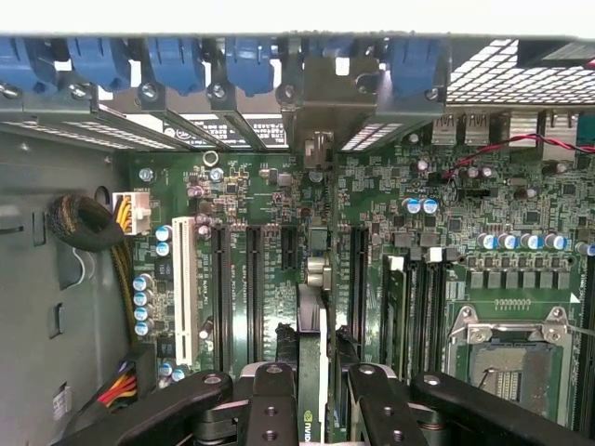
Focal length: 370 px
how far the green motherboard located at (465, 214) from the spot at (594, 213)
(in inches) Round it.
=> 3
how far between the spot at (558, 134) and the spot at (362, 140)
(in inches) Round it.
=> 4
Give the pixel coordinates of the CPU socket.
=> (507, 348)
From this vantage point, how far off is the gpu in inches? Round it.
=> 6
